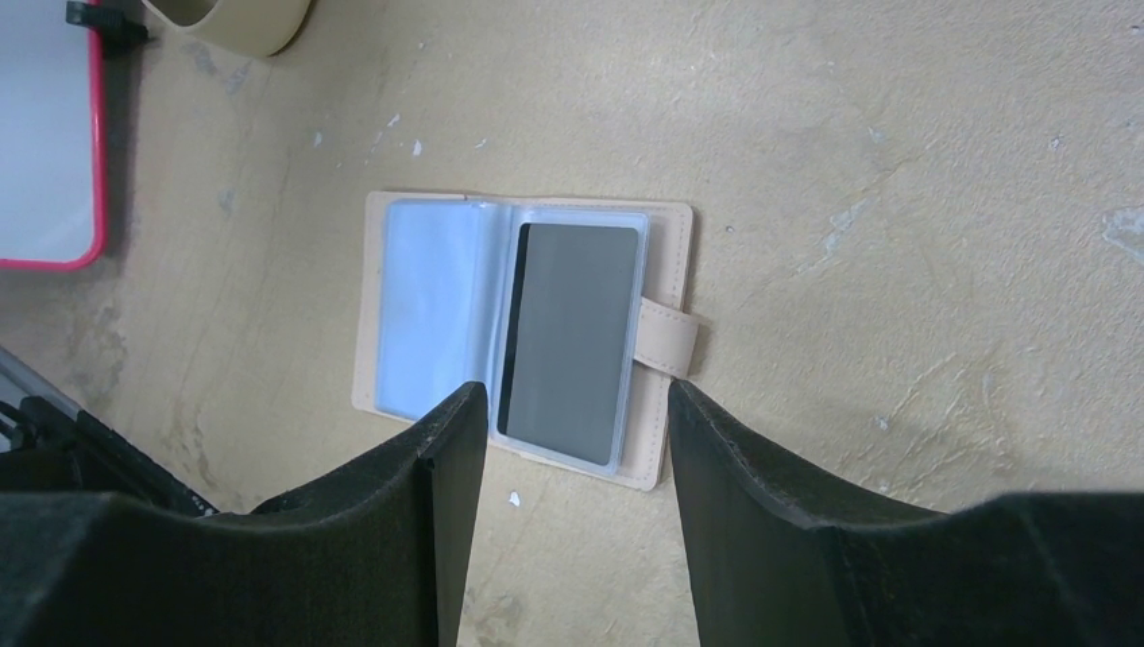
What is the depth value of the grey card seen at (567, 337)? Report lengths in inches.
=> About 8.7 inches from the camera.
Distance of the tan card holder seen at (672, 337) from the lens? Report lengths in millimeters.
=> That's 203 millimeters.
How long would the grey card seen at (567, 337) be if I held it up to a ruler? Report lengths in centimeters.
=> 8.6 centimeters.
